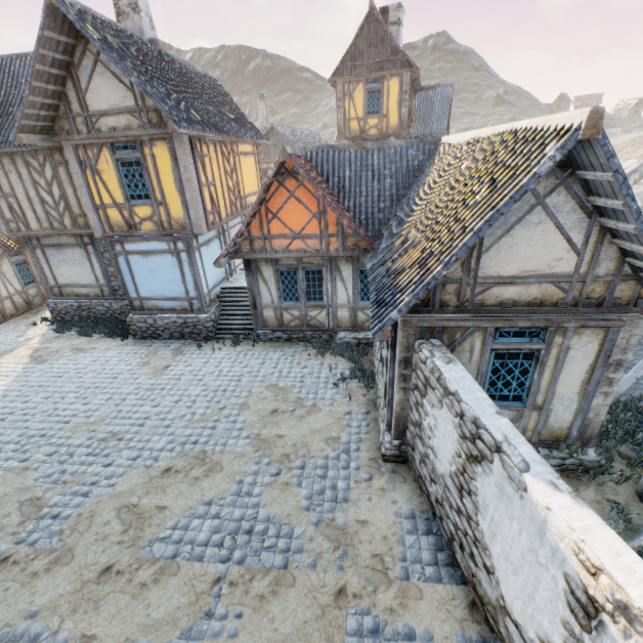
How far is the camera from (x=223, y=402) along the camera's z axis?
30.7ft

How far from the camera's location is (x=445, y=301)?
5954 millimetres

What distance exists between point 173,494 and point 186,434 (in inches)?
66.2

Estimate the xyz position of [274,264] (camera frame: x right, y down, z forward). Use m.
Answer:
(-1.57, -1.92, 11.04)

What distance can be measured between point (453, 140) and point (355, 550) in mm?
10248

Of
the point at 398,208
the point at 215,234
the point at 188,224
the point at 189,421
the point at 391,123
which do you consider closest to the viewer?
the point at 189,421

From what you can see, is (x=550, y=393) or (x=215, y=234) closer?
(x=550, y=393)

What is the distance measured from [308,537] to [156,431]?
16.1ft

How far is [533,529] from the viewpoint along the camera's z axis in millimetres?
3521

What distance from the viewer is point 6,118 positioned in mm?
11277

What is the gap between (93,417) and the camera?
9.12m

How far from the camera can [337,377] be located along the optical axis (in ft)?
33.3

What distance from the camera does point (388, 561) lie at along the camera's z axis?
18.1ft

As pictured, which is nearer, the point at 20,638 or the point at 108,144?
the point at 20,638

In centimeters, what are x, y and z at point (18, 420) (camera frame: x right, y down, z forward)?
(-847, 276, 916)

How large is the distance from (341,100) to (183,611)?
22.5 meters

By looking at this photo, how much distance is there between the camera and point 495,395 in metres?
6.52

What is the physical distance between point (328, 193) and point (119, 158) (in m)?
6.72

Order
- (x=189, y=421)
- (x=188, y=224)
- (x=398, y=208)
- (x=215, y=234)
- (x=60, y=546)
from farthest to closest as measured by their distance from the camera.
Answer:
(x=215, y=234), (x=188, y=224), (x=398, y=208), (x=189, y=421), (x=60, y=546)

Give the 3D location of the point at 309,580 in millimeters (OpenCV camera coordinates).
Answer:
(-192, 4198, 5352)

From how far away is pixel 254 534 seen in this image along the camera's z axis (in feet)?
19.8

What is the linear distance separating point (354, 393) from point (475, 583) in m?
5.04

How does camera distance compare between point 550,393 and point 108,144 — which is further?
point 108,144
